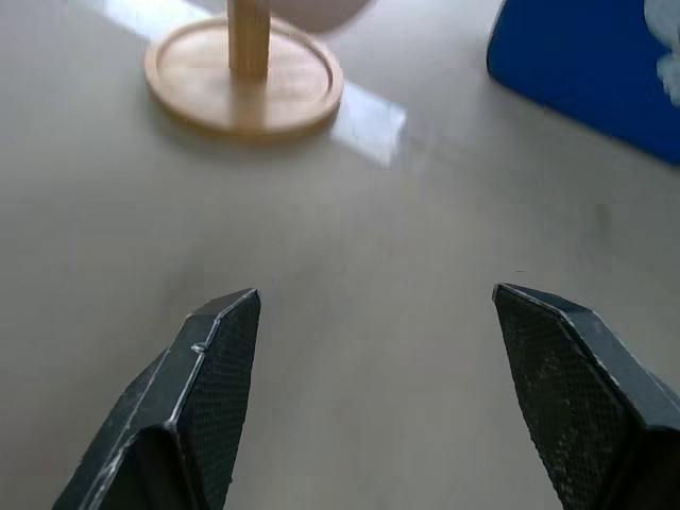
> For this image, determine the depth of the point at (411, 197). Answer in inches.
9.7
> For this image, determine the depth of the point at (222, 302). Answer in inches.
3.4
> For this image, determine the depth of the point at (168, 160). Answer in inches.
8.8
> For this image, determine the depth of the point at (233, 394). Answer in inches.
3.1
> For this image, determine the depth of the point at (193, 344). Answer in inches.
2.7
